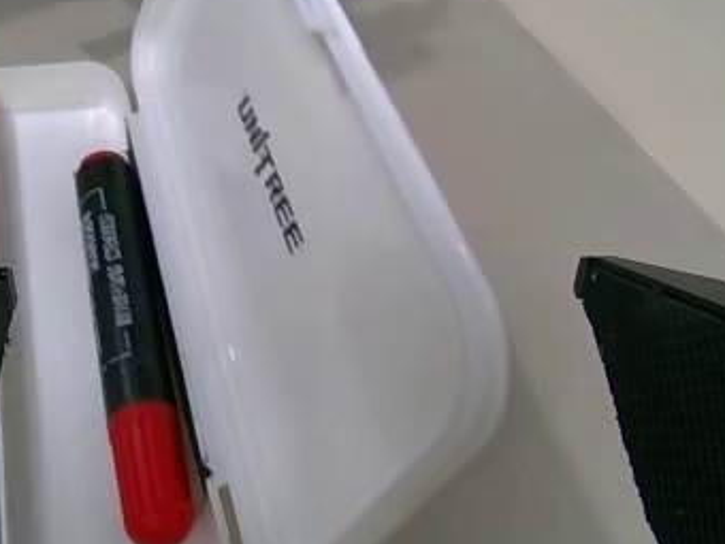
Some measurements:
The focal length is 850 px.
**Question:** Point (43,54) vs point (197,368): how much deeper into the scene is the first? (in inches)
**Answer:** 3.9 inches

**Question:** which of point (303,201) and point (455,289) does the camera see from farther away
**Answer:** point (303,201)

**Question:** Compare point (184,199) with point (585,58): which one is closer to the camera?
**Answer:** point (184,199)

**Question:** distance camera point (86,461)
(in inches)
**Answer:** 8.3 inches

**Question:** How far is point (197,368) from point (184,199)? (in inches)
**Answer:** 2.1 inches

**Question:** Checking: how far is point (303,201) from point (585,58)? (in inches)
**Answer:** 9.7 inches

